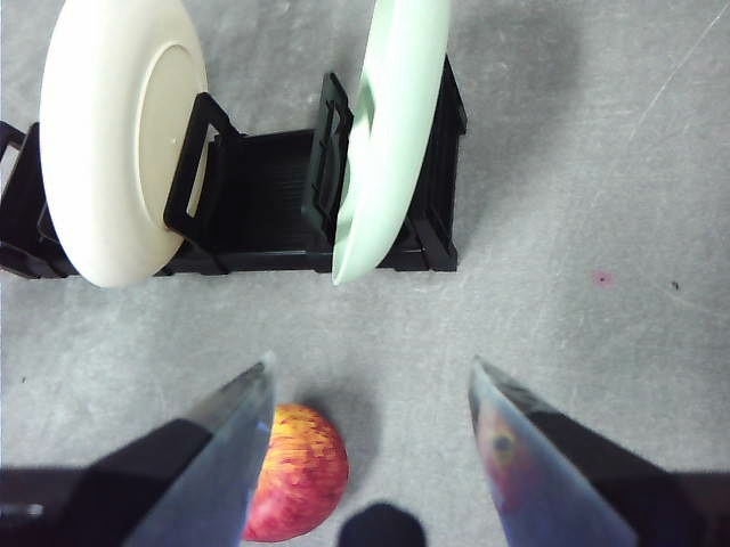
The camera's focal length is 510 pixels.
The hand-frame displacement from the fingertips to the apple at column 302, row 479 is four centimetres left, twelve centimetres down and nine centimetres forward.
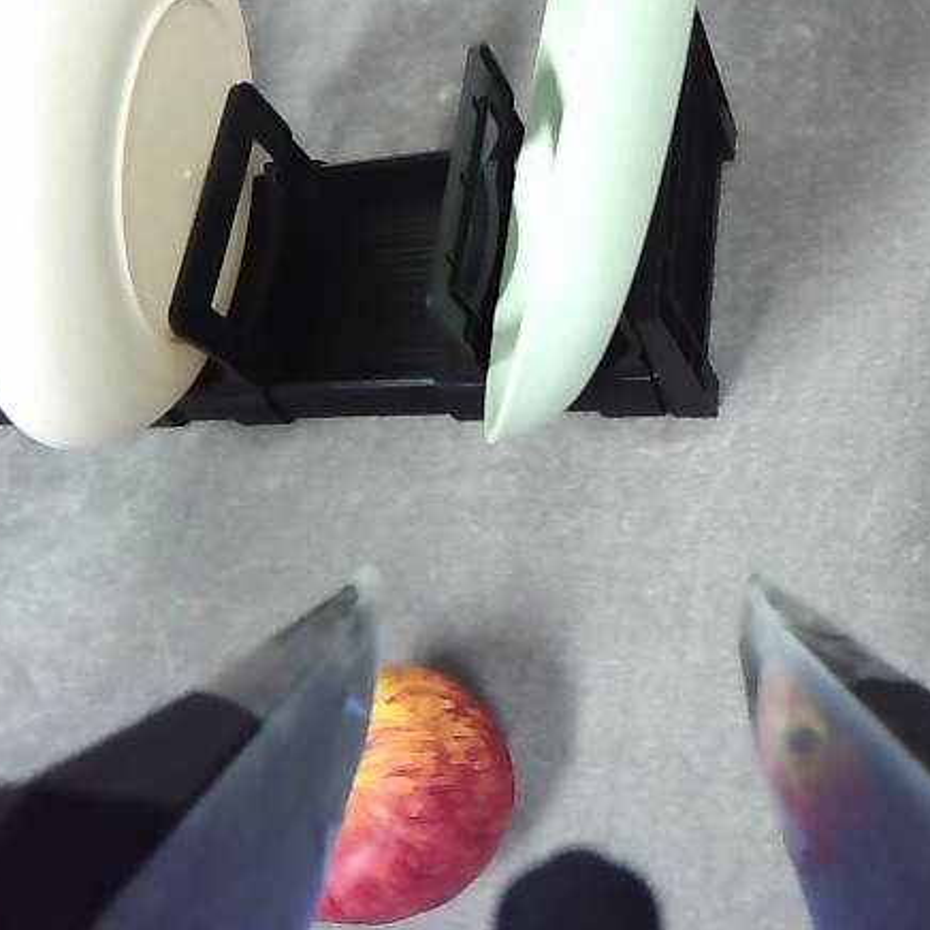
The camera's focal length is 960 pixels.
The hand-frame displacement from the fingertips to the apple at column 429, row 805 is four centimetres left, twelve centimetres down and nine centimetres forward.
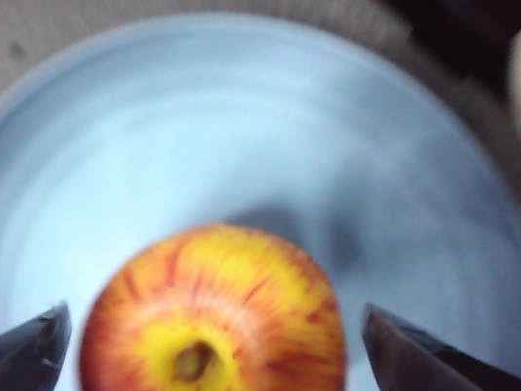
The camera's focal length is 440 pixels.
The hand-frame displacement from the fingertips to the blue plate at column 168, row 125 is two centimetres left, five centimetres up and four centimetres forward.
